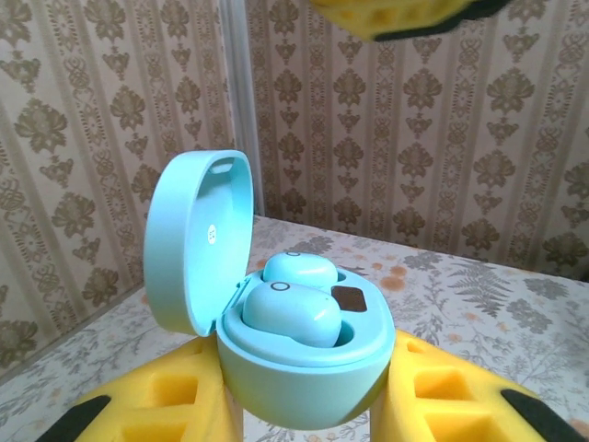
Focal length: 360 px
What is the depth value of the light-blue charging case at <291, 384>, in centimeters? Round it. about 6 cm
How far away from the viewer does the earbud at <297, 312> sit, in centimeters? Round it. about 7 cm
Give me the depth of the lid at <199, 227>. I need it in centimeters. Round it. about 8 cm
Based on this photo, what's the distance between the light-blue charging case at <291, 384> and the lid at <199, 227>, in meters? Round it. about 0.04 m
